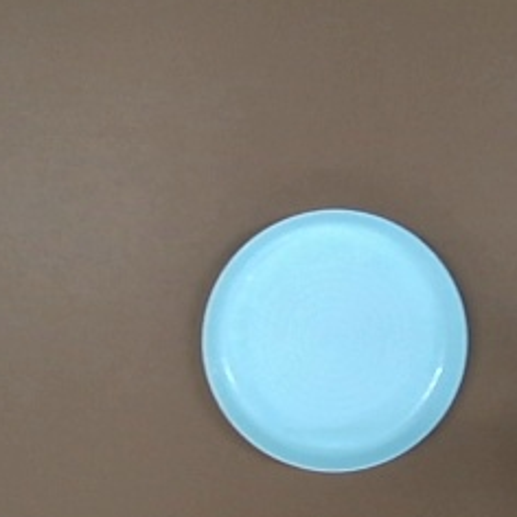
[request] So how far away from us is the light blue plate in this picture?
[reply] Estimated at 61.3 cm.
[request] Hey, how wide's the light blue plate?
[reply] My estimate is 18.7 cm.
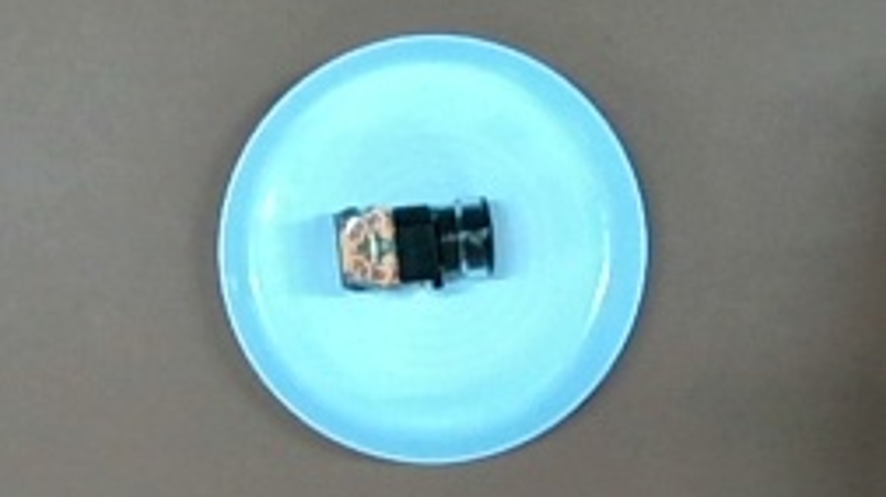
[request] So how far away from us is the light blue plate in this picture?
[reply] Estimated at 61.0 cm.
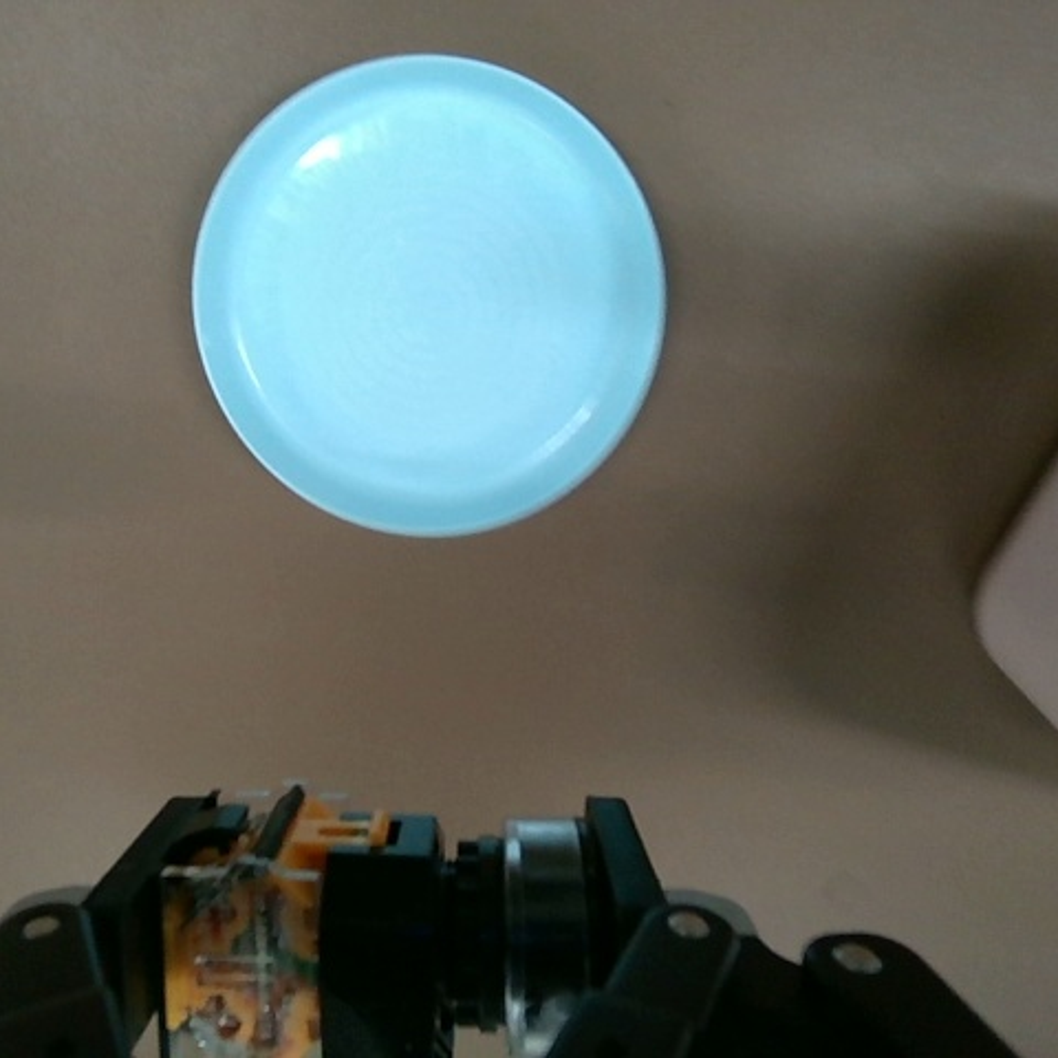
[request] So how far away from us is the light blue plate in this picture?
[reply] Estimated at 34.7 cm.
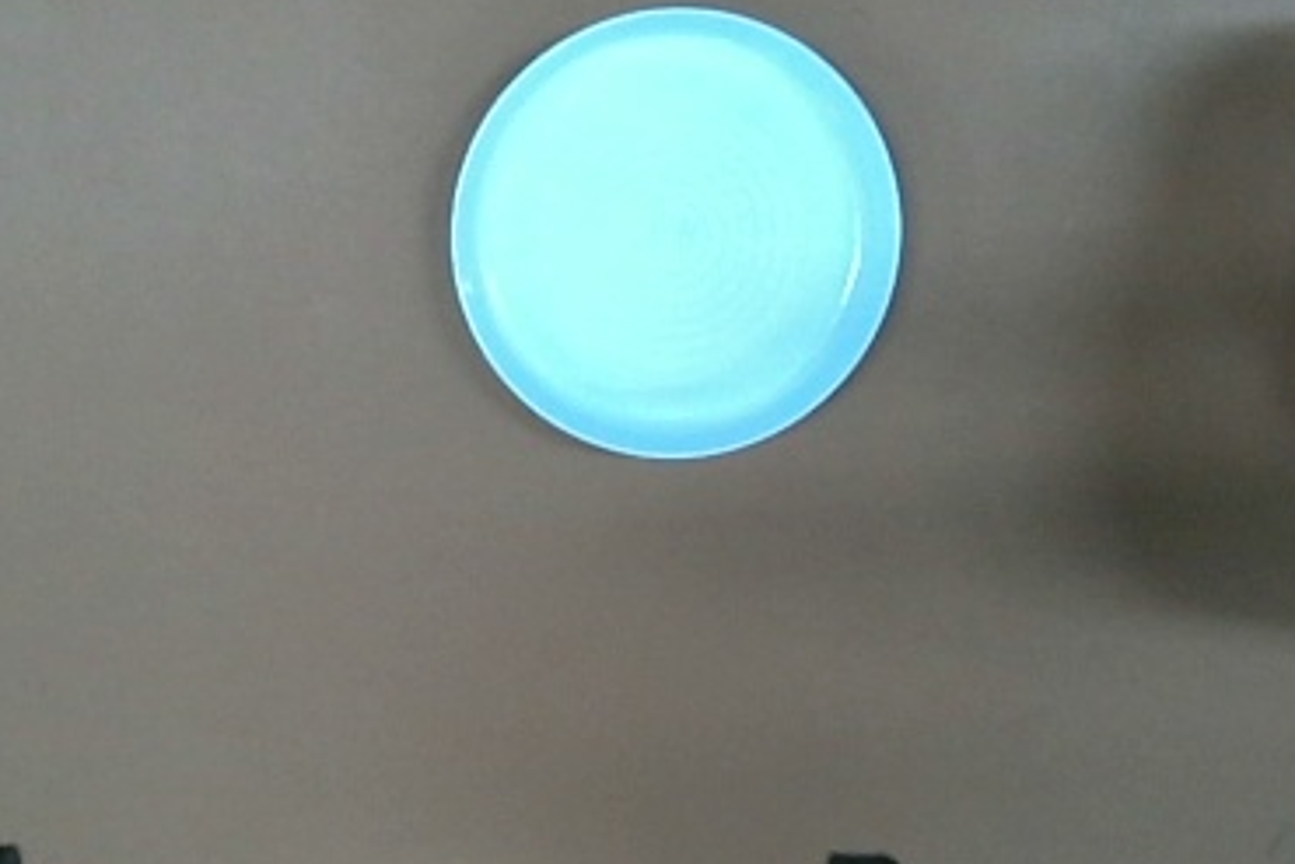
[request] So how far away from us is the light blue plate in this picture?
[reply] Estimated at 57.4 cm.
